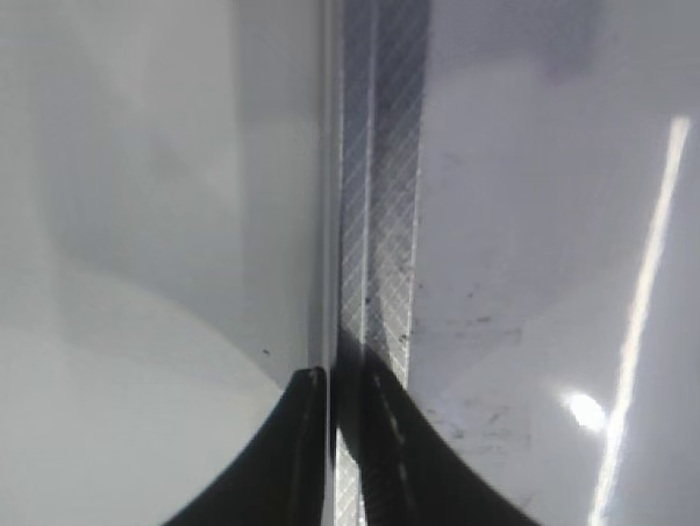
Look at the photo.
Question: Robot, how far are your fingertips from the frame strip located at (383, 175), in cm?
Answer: 5.0cm from the fingertips.

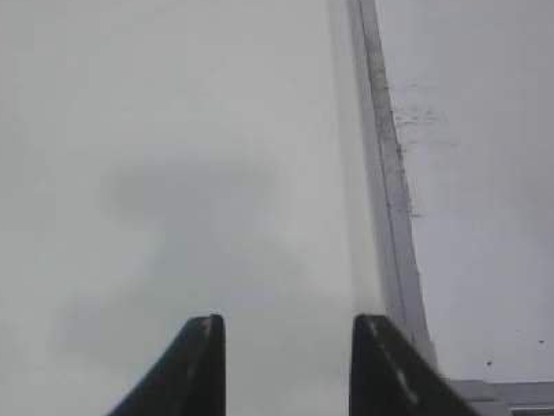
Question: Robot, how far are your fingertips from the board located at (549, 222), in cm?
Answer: 27.2cm from the fingertips.

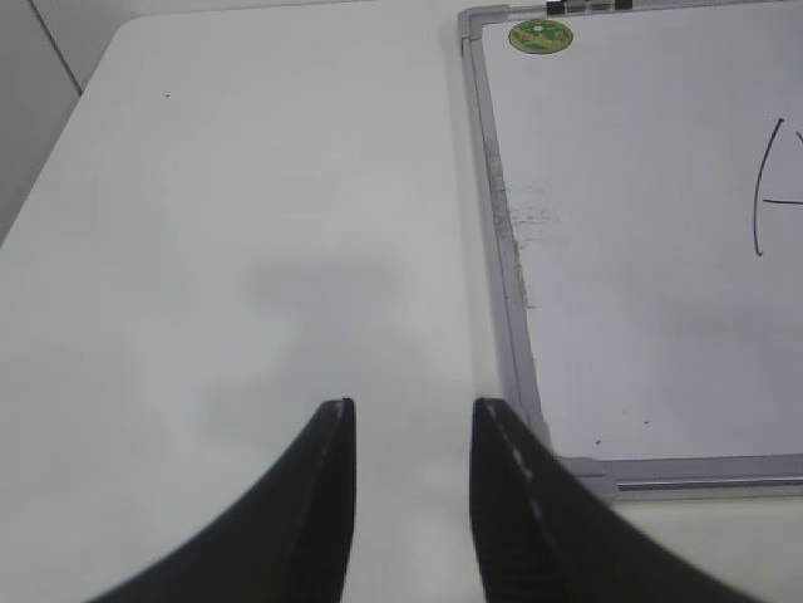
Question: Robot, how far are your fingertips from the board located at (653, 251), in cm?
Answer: 30.4cm from the fingertips.

